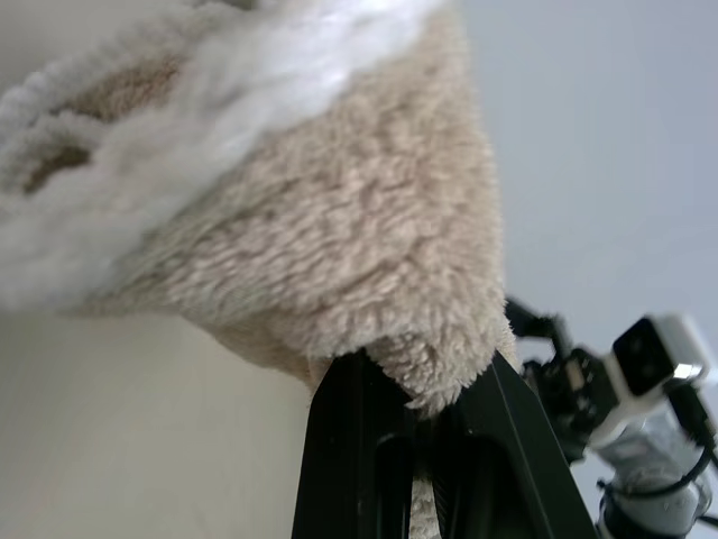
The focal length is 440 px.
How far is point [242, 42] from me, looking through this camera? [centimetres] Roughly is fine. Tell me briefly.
Measured from the camera, point [242, 42] is 7 centimetres away.
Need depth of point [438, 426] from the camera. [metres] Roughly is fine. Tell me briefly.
Seen from the camera, point [438, 426] lies at a depth of 0.06 metres.
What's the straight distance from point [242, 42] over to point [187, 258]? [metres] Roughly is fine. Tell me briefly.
Point [187, 258] lies at a distance from point [242, 42] of about 0.04 metres.
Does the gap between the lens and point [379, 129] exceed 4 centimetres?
Yes.
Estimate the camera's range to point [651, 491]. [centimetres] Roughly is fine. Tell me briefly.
Seen from the camera, point [651, 491] lies at a depth of 31 centimetres.
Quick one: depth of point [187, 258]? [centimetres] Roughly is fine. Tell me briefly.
The depth of point [187, 258] is 6 centimetres.
